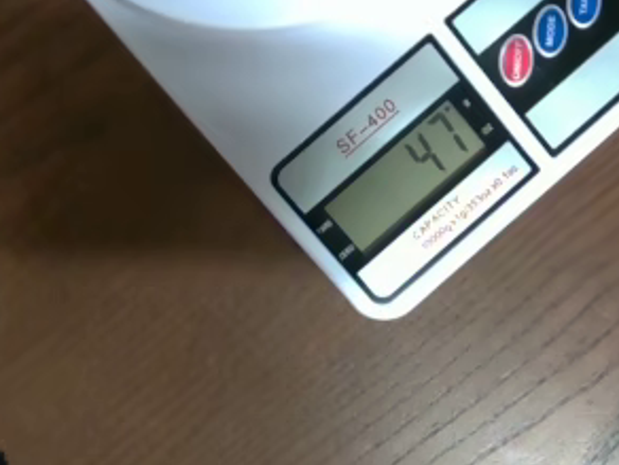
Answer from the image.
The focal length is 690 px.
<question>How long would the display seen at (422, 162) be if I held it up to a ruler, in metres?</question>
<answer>0.051 m</answer>
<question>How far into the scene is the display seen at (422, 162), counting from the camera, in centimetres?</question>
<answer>21.7 cm</answer>
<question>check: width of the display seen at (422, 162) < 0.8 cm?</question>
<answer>Nope</answer>
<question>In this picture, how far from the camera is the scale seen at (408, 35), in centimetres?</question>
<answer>21.3 cm</answer>
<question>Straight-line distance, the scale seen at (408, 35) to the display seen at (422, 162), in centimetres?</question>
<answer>3.9 cm</answer>
